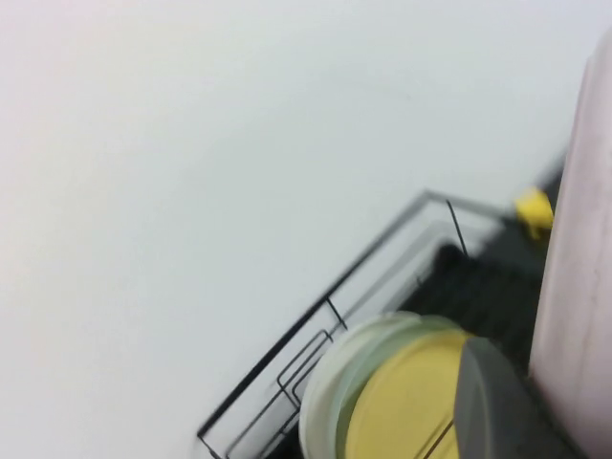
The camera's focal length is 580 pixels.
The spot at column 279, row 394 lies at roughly 3 inches from the camera.
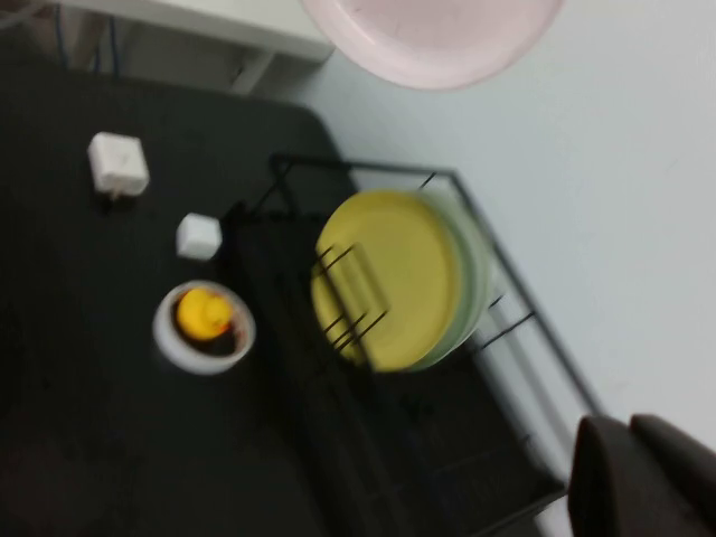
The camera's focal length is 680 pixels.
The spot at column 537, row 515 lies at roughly 31 inches from the camera.
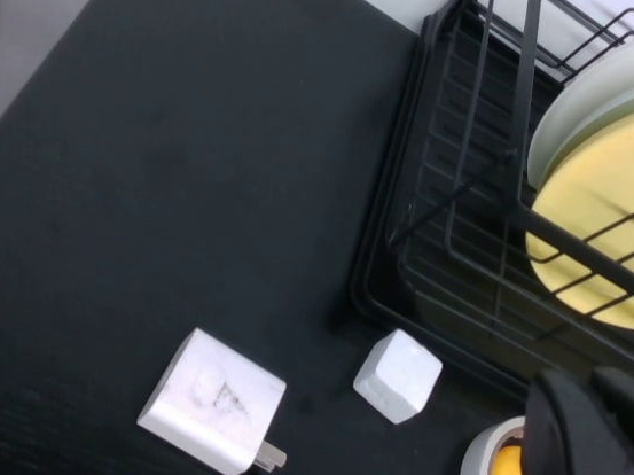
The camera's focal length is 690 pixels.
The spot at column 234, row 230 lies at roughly 16 inches from the camera.
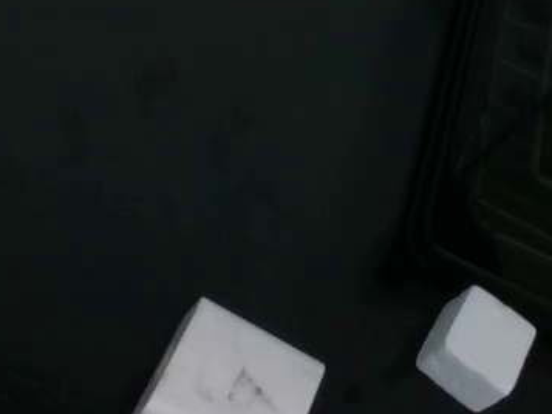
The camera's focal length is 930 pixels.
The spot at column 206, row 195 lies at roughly 16 inches from the camera.
